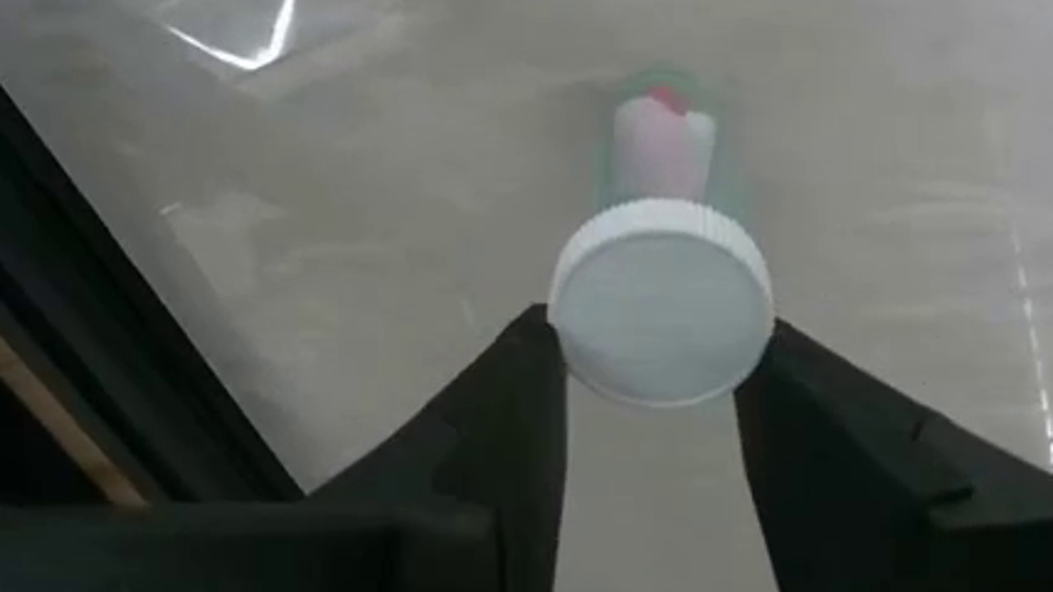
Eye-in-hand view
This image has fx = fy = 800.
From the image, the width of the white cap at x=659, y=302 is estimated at 2.5 centimetres.
